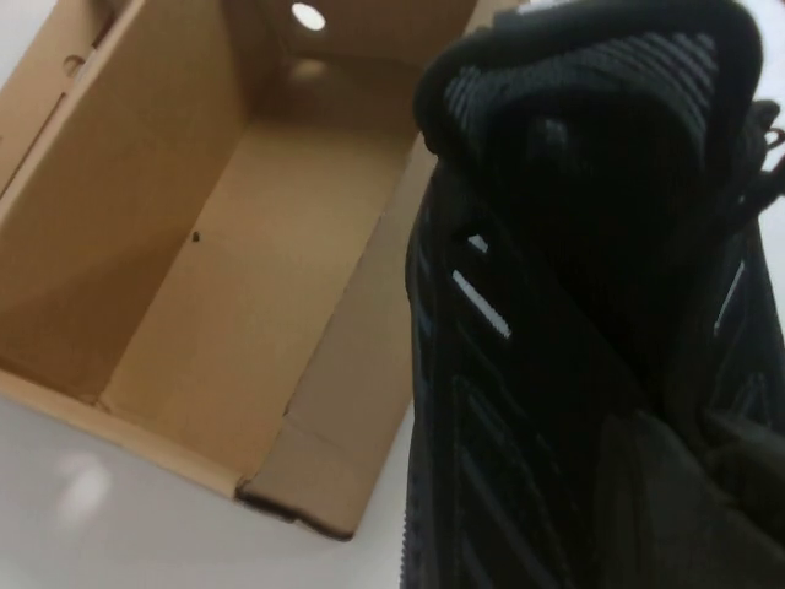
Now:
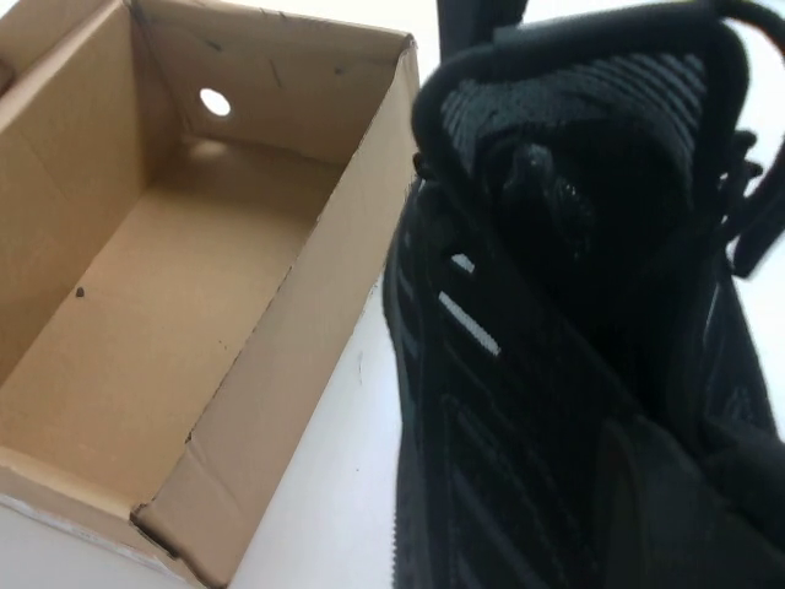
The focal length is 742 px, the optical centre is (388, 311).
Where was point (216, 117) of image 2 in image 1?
[312, 32]
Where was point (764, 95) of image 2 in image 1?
out of view
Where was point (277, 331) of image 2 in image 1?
[373, 285]
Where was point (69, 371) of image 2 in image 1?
[192, 318]
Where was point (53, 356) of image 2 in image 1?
[176, 304]
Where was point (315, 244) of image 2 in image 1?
[408, 184]
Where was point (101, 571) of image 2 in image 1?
[235, 515]
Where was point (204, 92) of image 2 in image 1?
[296, 7]
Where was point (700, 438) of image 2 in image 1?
on the gripper
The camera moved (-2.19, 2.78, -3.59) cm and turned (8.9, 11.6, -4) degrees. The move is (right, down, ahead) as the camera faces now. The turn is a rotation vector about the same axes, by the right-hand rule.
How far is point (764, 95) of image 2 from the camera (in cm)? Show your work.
In image 1: out of view, so can't triangulate
Estimated depth ≈ 57.0 cm
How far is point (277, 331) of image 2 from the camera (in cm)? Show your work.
In image 1: (373, 285)
Lens distortion: small
Without the rotation = (373, 285) rotated by (-8.9, -11.6, 4) degrees = (217, 395)
Disparity in y = 395 - 331 = 64 px
Pixels from centre = 395 - 311 = 84 px
Depth = (focal length × move down - pixels from centre × move ahead) / disparity = (742 × 2.78 - 84 × (-3.59)) / 64 = (2062.76 - (-301.56)) / 64 = 2364.32 / 64 = 36.9 cm
